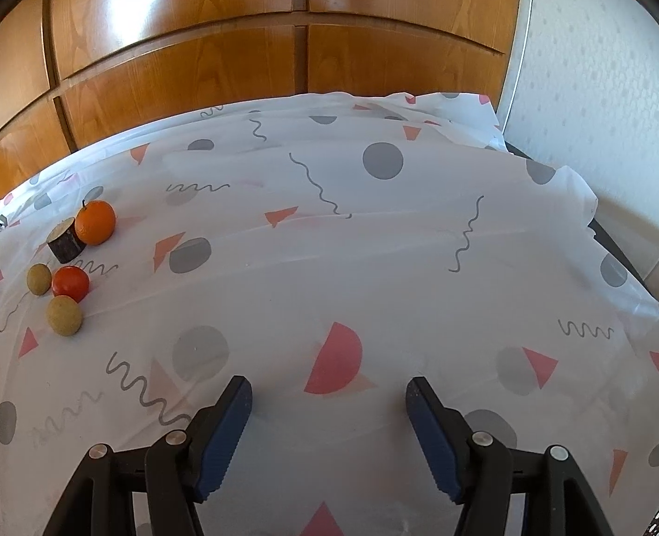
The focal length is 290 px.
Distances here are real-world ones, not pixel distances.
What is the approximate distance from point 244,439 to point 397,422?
65 mm

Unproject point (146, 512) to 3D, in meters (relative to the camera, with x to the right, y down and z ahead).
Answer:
(-0.078, 0.098, 0.067)

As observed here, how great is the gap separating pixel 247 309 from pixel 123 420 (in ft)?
0.294

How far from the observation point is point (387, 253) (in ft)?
0.579

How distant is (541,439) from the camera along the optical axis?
94 mm

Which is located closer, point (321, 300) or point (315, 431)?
point (315, 431)

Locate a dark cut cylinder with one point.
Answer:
(65, 245)

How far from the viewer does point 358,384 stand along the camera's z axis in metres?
0.119

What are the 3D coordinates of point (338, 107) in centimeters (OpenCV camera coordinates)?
(1.3, -23.5, 37.3)

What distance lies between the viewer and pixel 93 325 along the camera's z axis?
0.133 m

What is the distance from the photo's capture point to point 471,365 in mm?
125

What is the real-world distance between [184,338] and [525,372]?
183mm

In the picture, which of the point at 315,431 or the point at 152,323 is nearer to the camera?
the point at 315,431

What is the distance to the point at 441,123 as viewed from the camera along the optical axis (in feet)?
1.104

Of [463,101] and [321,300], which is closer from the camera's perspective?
[321,300]

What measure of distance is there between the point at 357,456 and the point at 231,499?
0.179ft

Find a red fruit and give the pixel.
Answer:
(70, 283)

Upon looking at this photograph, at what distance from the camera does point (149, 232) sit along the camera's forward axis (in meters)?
0.194

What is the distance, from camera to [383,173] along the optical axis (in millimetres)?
213
